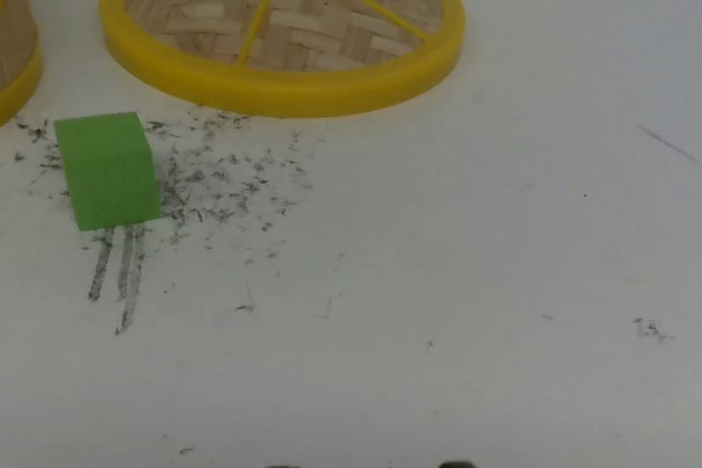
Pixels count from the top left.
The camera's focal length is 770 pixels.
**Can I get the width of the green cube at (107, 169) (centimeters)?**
Approximately 3.6 centimeters

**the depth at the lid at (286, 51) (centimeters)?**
Approximately 43.4 centimeters

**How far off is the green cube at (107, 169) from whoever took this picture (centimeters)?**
Approximately 31.7 centimeters

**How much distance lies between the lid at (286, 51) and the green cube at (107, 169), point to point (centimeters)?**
Approximately 16.2 centimeters

